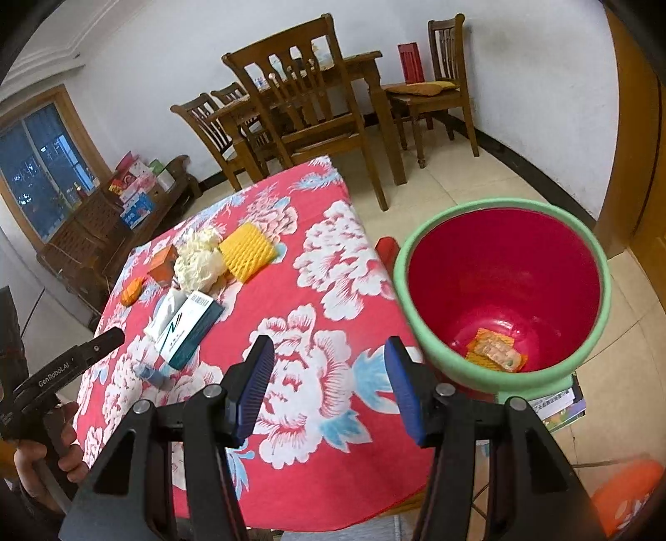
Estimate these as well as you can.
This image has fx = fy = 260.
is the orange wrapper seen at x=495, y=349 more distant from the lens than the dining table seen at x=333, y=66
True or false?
false
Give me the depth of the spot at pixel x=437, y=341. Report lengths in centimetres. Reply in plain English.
It's roughly 19.5cm from the lens.
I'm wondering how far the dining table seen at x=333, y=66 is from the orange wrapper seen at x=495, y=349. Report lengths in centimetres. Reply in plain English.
Straight line: 103.6cm.
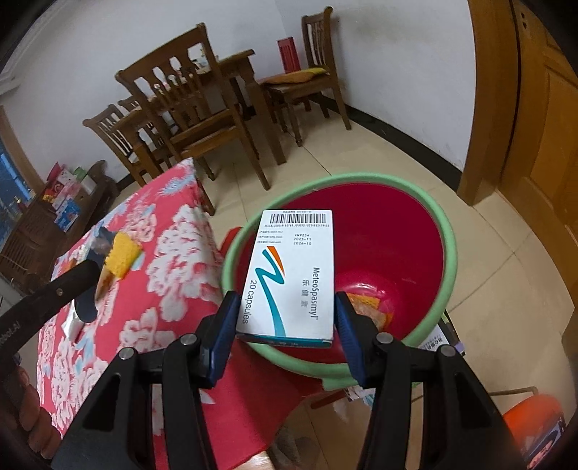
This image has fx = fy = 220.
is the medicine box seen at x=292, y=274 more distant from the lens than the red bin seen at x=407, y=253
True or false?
false
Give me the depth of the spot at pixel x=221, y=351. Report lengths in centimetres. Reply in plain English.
It's roughly 7.8cm from the lens.
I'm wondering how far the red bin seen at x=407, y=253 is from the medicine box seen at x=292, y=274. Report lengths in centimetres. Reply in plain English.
Straight line: 24.2cm.
